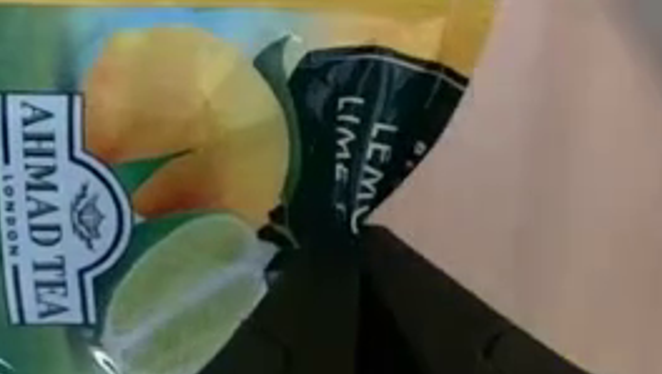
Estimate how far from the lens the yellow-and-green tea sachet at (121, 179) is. Approx. 0.103 metres.
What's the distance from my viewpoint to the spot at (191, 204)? Approx. 0.104 metres.
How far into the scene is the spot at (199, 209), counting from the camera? Approx. 0.105 metres.
